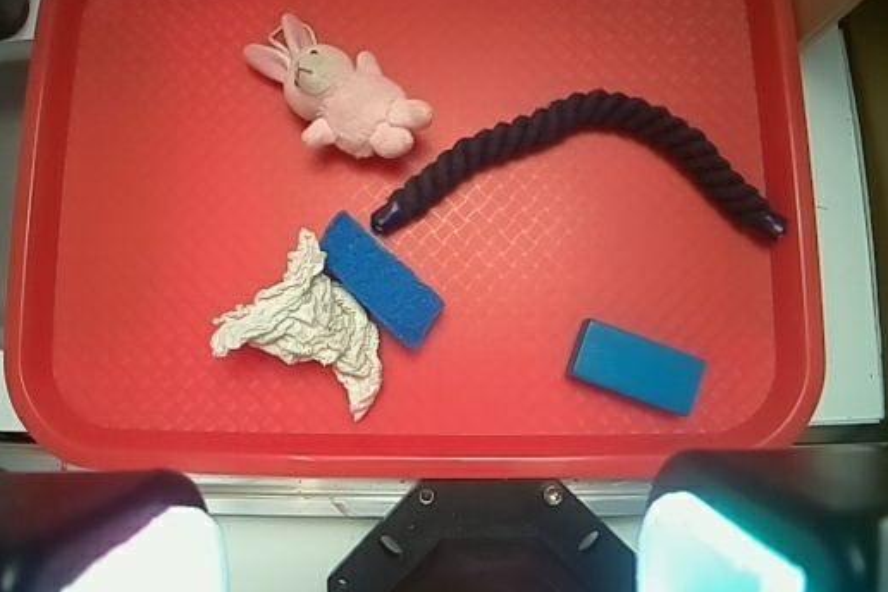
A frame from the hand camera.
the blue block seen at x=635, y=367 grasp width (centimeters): 3.1
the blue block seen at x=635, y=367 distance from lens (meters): 0.278
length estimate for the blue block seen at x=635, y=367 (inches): 2.6
